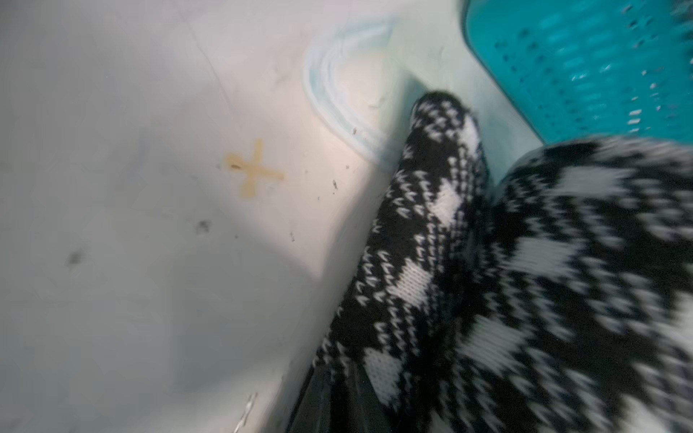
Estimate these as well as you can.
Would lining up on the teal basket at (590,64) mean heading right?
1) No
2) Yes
2

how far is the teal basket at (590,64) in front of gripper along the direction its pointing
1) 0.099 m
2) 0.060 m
1

